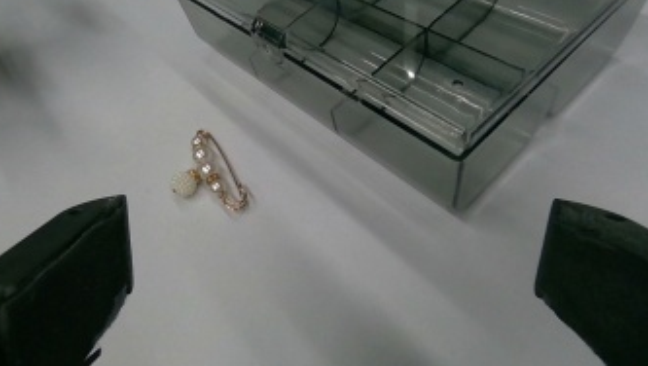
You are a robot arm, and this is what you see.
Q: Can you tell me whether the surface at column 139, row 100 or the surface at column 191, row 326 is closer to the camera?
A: surface at column 191, row 326
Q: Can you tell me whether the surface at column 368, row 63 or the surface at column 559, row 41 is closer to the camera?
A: surface at column 559, row 41
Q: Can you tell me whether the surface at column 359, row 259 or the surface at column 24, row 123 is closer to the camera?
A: surface at column 359, row 259
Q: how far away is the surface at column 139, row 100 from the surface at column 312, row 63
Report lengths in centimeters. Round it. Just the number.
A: 13
